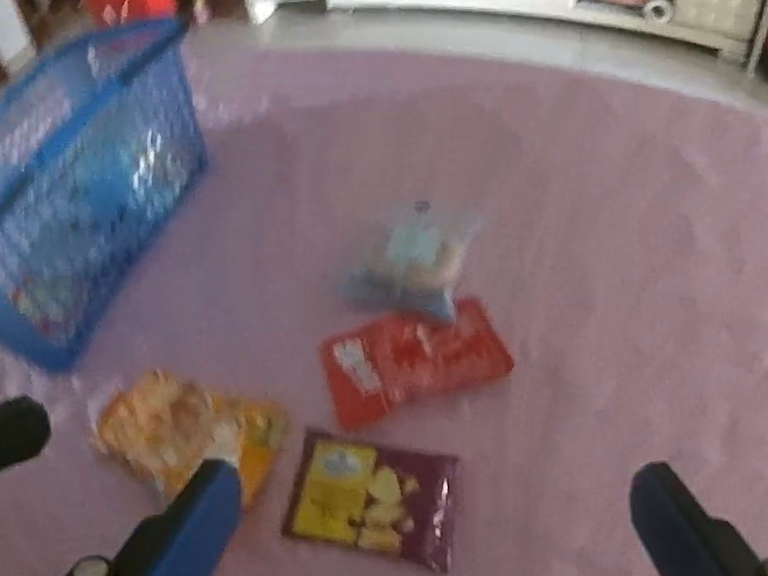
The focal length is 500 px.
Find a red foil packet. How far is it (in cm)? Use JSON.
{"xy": [390, 361], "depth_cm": 24.5}
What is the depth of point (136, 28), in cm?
27.7
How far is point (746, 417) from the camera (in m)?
0.22
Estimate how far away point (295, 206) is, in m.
0.32
